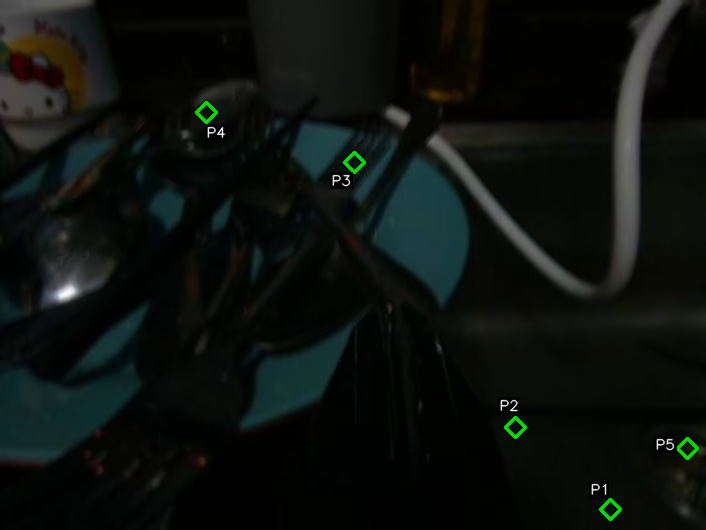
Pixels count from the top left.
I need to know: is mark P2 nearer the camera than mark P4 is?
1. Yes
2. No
2
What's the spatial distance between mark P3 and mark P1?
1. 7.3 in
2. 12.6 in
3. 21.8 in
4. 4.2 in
2
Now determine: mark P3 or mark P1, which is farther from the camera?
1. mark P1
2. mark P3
1
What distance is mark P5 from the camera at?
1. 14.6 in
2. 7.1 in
1
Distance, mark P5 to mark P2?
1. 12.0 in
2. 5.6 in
2
